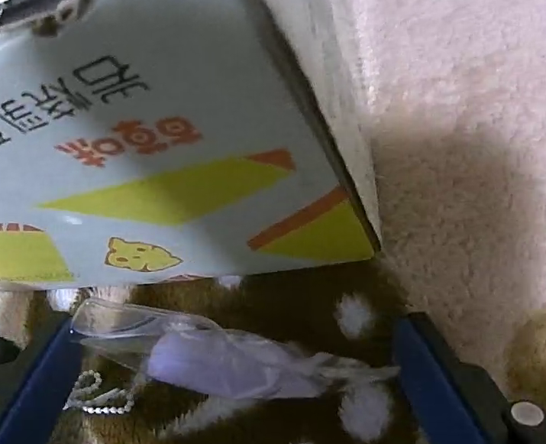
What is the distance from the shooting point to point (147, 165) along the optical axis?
80 mm

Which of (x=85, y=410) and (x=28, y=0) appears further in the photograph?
(x=85, y=410)

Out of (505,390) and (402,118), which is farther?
(402,118)

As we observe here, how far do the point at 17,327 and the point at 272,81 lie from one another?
0.170 m

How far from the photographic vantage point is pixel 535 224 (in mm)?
127

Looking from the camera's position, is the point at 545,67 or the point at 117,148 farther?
the point at 545,67

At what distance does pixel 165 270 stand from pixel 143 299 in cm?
3.5

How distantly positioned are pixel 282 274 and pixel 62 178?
0.085m

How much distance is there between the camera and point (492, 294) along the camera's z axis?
0.125 m

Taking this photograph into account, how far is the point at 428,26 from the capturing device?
16.0cm

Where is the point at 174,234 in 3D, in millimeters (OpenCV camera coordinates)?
(-23, 3, 110)

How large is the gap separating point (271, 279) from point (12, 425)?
9.5cm

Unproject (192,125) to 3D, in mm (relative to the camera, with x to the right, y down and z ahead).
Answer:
(-12, -15, 70)

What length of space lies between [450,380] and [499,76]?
0.356ft

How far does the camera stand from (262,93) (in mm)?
64

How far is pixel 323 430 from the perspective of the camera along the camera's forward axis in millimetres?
132

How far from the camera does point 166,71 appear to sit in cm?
5.7

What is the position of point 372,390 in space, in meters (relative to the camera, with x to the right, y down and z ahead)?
(0.029, 0.049, 0.129)

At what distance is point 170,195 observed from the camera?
91 millimetres

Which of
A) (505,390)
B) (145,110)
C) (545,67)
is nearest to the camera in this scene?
(145,110)

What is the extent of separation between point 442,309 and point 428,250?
0.018 meters

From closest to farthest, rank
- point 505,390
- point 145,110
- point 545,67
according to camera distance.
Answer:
1. point 145,110
2. point 505,390
3. point 545,67

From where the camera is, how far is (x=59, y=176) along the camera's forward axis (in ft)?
0.266
